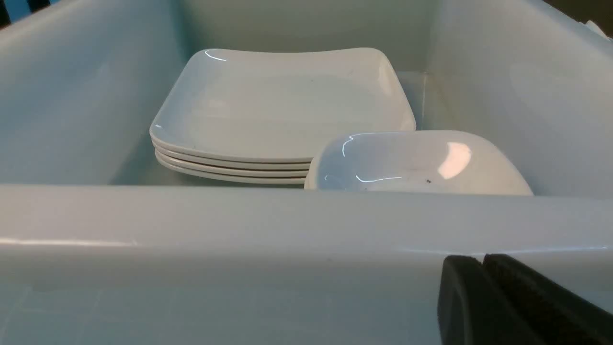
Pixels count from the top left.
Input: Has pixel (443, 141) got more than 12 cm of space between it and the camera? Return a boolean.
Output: true
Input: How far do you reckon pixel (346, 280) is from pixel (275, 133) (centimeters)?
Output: 28.2 cm
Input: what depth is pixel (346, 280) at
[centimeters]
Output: 12.7 cm
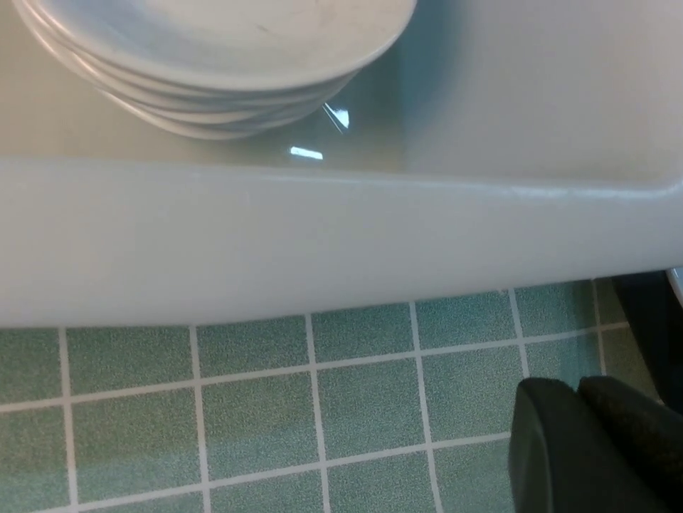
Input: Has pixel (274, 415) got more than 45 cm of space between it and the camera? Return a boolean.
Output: false
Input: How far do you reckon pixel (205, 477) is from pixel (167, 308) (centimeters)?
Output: 14.9 cm
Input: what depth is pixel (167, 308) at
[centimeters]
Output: 11.9 cm
